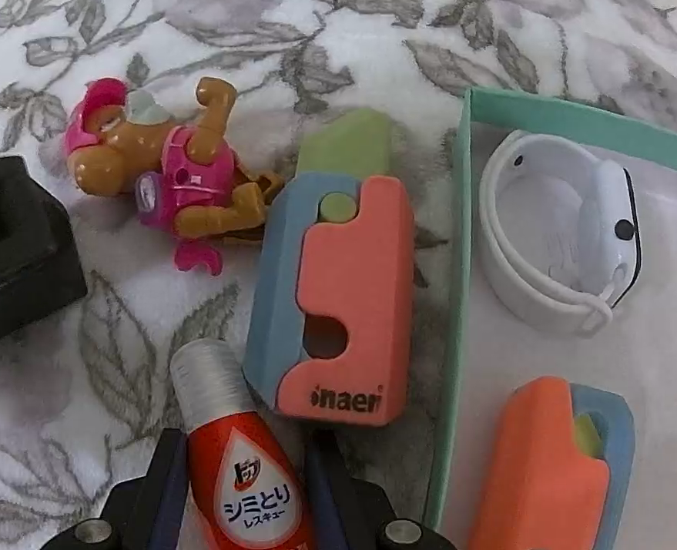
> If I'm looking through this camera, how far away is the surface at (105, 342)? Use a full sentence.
In this image, the depth of the surface at (105, 342) is roughly 13.8 centimeters.
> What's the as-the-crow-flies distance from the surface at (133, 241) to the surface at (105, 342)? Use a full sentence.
distance from the surface at (133, 241) to the surface at (105, 342) is roughly 3.7 centimeters
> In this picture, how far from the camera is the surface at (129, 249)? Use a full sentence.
The surface at (129, 249) is at a depth of 15.0 centimeters.
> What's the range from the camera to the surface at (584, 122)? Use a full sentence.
The distance between the lens and the surface at (584, 122) is 13.6 centimeters.
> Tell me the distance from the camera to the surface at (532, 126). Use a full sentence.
The surface at (532, 126) lies at roughly 14.1 centimeters from the camera.
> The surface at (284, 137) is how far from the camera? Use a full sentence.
The distance between the camera and the surface at (284, 137) comes out to 16.6 centimeters.
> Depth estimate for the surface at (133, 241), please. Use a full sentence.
Looking through the camera, the surface at (133, 241) is about 15.2 centimeters away.
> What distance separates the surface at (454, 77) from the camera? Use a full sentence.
The surface at (454, 77) appears at a camera distance of 17.6 centimeters.
